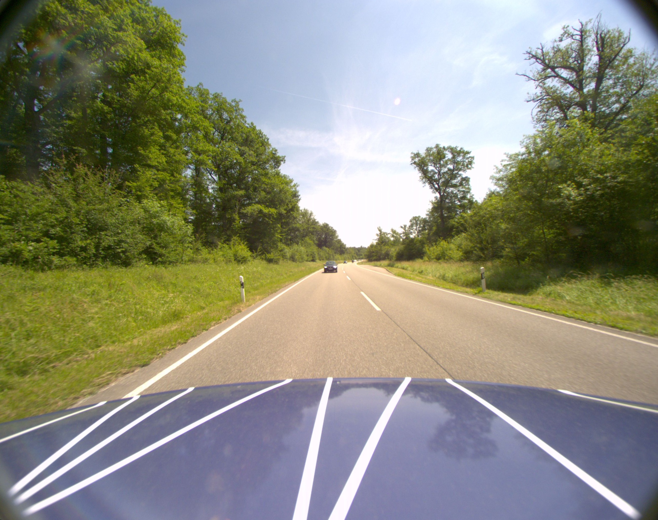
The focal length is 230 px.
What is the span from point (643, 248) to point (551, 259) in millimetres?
5261

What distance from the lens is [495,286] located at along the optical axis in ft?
42.4

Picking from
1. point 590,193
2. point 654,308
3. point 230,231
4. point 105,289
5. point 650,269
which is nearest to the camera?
point 654,308

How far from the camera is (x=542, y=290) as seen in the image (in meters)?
10.2

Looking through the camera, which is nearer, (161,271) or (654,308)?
(654,308)

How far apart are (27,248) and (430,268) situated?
87.1 feet

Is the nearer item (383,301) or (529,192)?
(383,301)

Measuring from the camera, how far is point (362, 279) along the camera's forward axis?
1855 centimetres

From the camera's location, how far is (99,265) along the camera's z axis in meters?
10.0

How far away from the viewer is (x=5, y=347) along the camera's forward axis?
408 centimetres

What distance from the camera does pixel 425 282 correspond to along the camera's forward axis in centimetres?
1534

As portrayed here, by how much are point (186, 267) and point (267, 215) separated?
2387cm

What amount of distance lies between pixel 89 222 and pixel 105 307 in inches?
230

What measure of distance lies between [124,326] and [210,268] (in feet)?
44.3

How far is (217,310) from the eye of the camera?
346 inches

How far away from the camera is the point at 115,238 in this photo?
10.9 meters

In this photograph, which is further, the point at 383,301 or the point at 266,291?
the point at 266,291

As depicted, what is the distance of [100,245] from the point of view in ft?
32.7

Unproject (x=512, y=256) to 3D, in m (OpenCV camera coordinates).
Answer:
(14.52, -0.47, 18.37)

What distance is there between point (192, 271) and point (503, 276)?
19230mm

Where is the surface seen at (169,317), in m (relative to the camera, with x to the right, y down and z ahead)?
(-4.72, 1.60, 6.78)

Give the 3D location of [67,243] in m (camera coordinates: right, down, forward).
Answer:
(-10.44, -0.78, 9.17)

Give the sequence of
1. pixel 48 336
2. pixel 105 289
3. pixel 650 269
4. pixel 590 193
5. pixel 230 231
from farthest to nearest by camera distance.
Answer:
pixel 230 231
pixel 590 193
pixel 650 269
pixel 105 289
pixel 48 336
